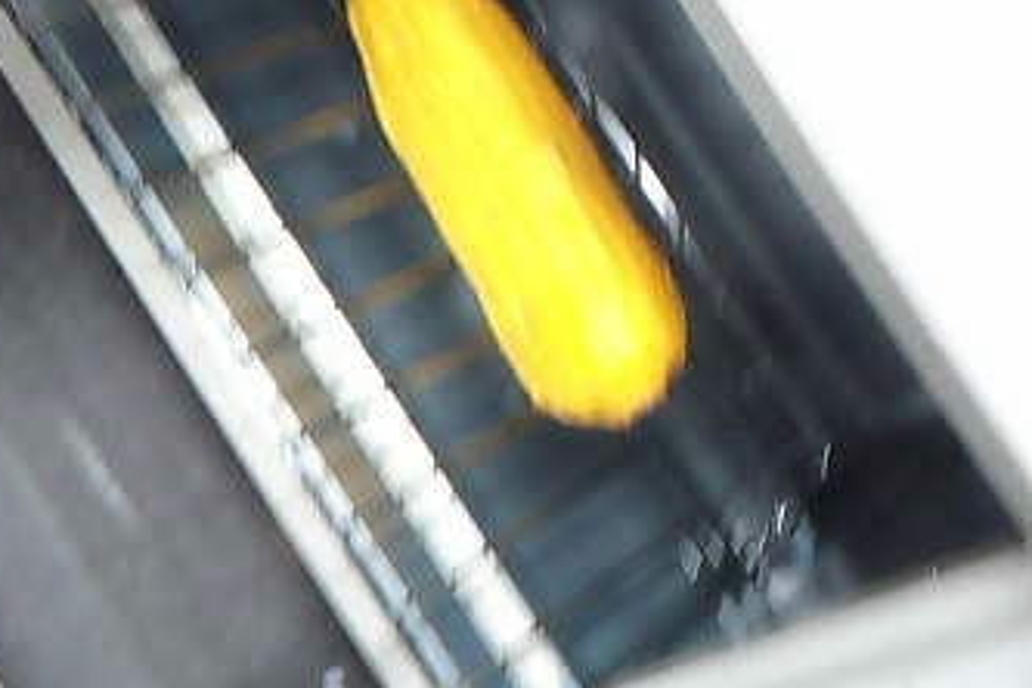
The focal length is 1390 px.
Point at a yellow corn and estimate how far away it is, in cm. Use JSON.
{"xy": [571, 283], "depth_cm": 33.3}
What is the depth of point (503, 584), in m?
0.363
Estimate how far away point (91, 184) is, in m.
0.380
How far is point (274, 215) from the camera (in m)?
0.375
